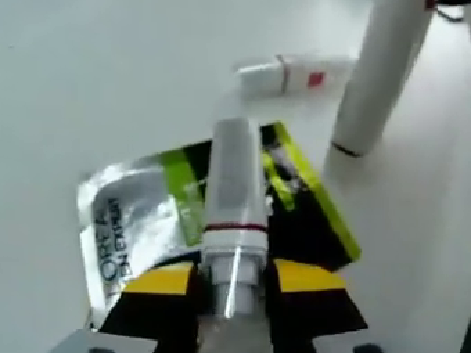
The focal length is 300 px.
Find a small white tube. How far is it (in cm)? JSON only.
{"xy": [236, 233], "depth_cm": 12.2}
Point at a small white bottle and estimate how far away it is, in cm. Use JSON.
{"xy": [284, 74], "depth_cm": 24.0}
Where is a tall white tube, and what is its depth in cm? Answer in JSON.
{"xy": [398, 20], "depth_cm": 10.2}
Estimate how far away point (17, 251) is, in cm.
15.0
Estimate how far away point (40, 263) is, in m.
0.147
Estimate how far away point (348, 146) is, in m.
0.165
